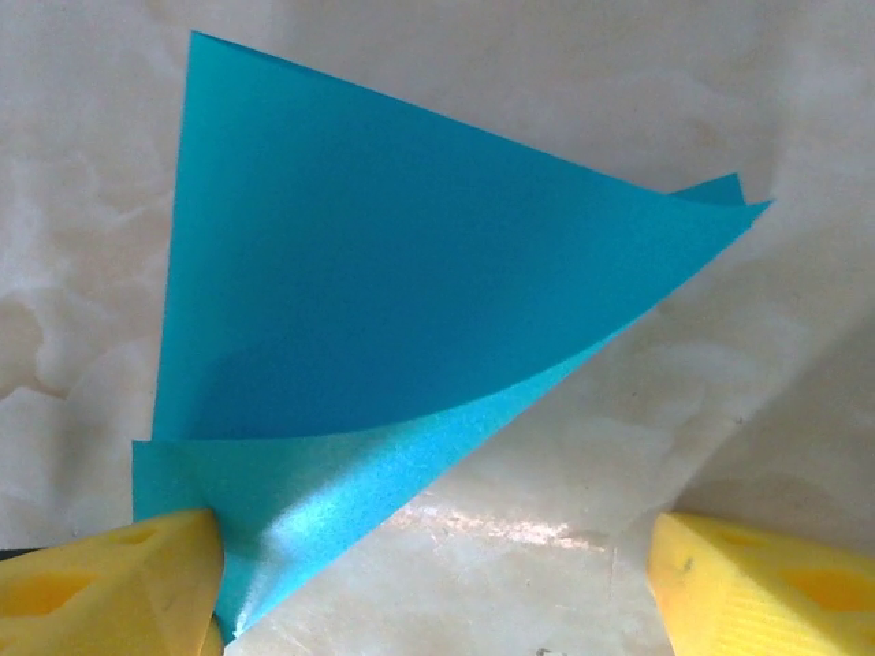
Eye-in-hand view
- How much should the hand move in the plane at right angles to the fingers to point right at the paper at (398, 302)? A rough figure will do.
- Left by 1cm, then up by 4cm
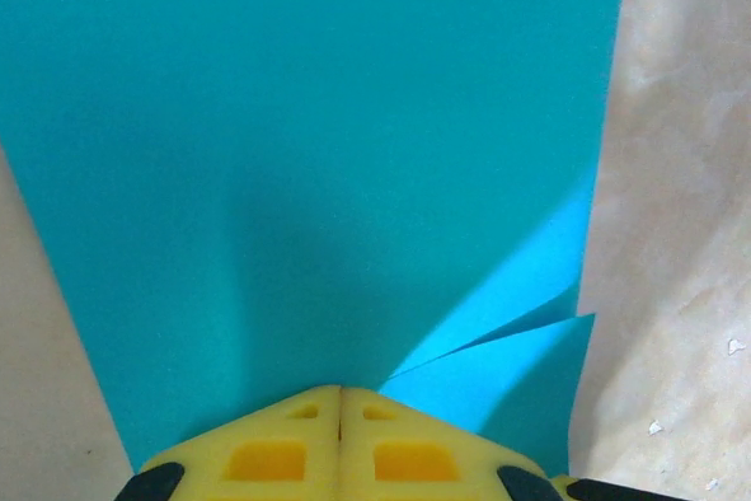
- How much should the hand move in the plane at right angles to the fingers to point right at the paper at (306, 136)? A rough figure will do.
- Left by 1cm, then up by 5cm
